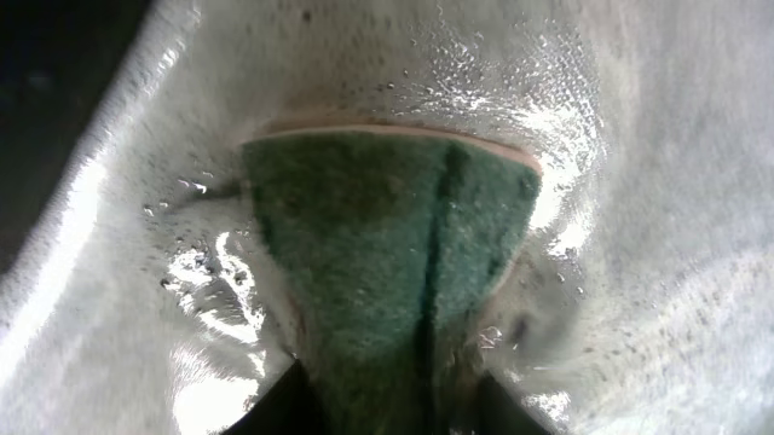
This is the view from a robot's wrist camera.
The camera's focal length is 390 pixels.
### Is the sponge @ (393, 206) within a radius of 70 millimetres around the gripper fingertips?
Yes

